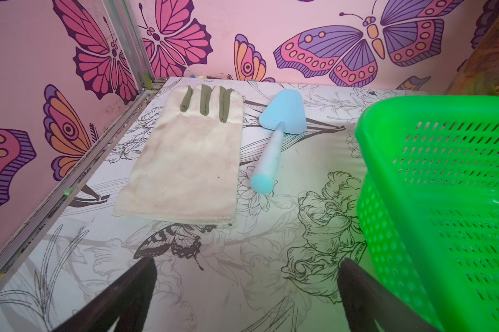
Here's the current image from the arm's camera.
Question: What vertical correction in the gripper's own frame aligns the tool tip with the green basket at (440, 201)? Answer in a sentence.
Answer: Move the gripper 42 mm down.

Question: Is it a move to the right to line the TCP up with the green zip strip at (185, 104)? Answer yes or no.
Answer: no

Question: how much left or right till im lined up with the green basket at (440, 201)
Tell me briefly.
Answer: Probably 215 mm right.

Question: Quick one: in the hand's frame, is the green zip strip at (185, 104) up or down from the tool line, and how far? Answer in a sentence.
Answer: Moving 29 mm up aligns it.

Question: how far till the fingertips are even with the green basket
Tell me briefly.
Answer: 105 mm from the fingertips.

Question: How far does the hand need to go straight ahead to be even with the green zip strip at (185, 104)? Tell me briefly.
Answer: 255 mm from the fingertips.

